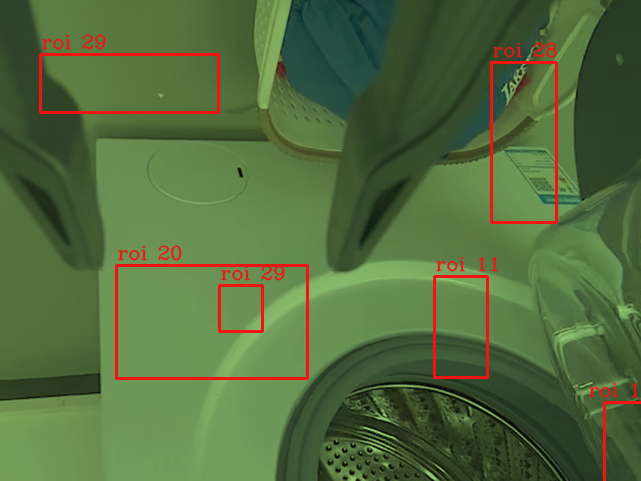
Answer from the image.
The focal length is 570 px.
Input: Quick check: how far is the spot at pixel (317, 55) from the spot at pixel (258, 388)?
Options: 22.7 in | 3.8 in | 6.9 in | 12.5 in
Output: 12.5 in
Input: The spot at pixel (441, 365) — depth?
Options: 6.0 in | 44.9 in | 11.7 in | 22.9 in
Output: 22.9 in
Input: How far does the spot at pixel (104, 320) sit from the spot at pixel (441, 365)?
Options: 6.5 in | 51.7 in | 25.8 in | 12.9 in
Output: 12.9 in
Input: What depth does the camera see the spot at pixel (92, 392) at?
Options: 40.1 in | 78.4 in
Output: 40.1 in
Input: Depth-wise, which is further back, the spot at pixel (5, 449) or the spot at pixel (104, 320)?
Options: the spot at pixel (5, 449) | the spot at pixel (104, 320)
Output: the spot at pixel (5, 449)
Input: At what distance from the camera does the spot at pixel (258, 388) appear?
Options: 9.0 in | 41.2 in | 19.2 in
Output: 19.2 in
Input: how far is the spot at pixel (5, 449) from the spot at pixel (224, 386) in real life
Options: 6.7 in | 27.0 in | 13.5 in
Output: 27.0 in
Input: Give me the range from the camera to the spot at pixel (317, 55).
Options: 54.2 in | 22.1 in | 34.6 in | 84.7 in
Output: 22.1 in
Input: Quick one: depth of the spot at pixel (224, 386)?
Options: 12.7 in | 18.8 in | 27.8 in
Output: 18.8 in
